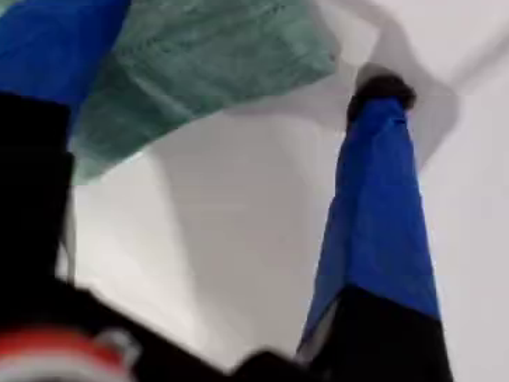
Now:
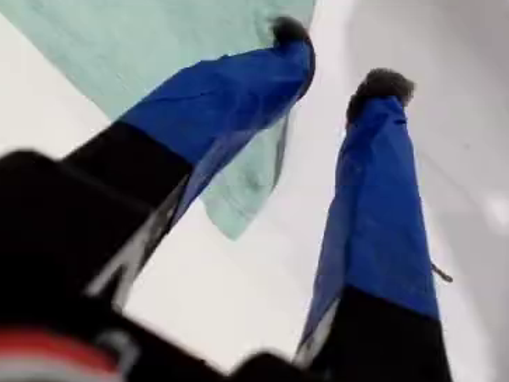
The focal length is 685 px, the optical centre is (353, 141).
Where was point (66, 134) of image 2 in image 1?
out of view
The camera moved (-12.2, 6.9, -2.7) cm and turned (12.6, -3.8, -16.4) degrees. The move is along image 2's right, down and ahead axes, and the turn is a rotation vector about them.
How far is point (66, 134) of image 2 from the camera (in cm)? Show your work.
In image 1: out of view, so can't triangulate
Depth ≈ 36.9 cm
